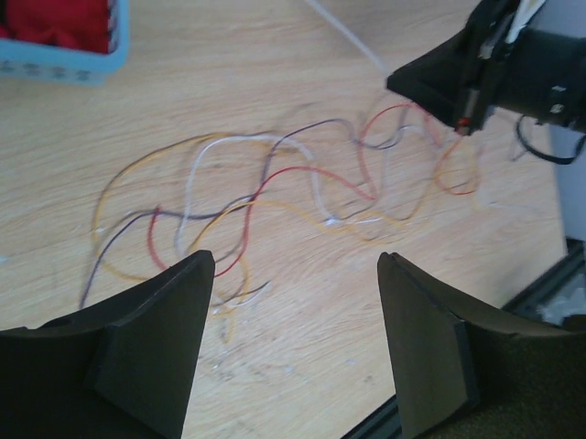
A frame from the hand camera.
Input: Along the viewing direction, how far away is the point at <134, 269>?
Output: Around 30.0 centimetres
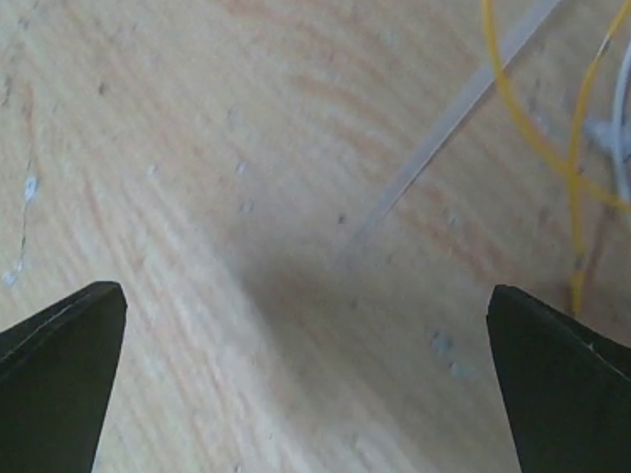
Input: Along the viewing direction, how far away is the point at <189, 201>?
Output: Around 18.8 centimetres
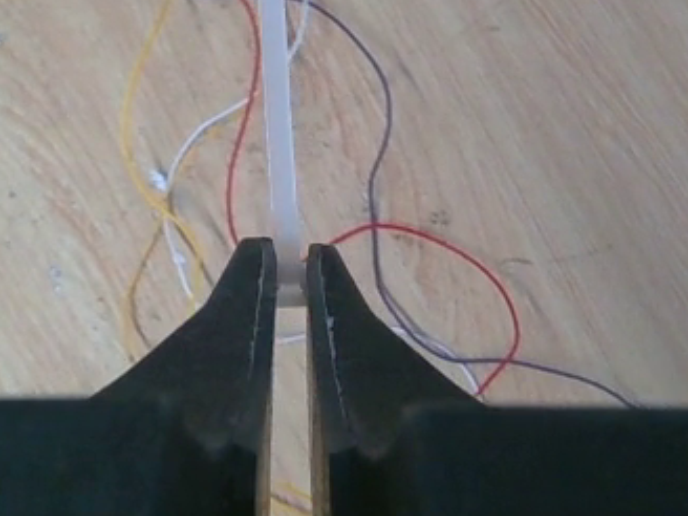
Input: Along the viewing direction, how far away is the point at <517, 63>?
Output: Around 41.3 centimetres
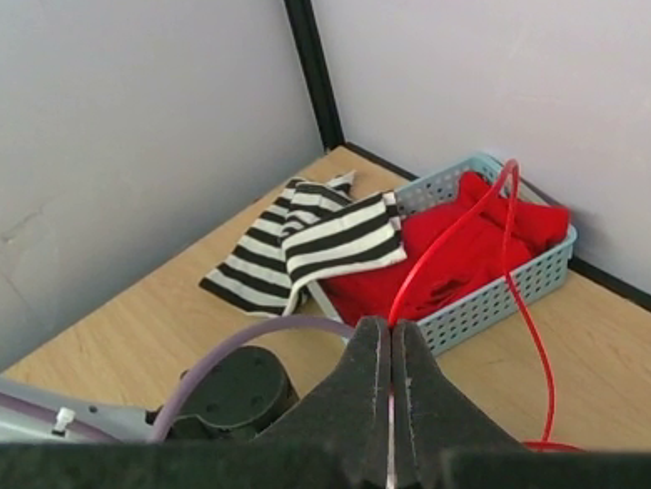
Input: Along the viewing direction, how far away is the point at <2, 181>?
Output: Around 85.6 centimetres
